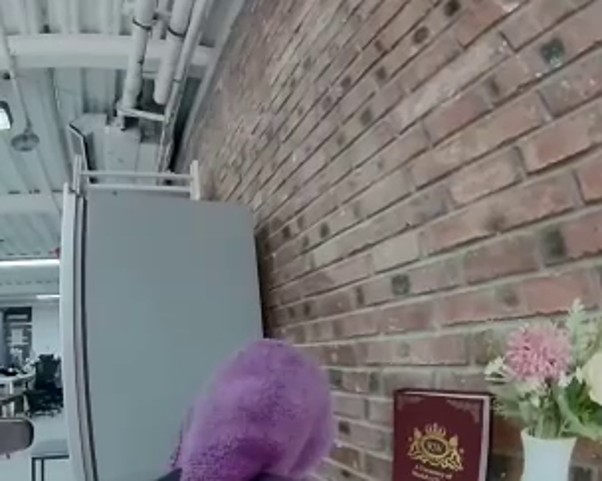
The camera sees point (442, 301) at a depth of 48.6 cm.
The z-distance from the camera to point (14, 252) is 279.8 cm.
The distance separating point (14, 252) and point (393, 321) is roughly 441.5 cm.
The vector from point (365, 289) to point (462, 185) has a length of 26.9 cm.
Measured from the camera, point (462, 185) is 48.3 cm away.
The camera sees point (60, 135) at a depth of 204.0 cm.
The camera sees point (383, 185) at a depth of 62.0 cm.
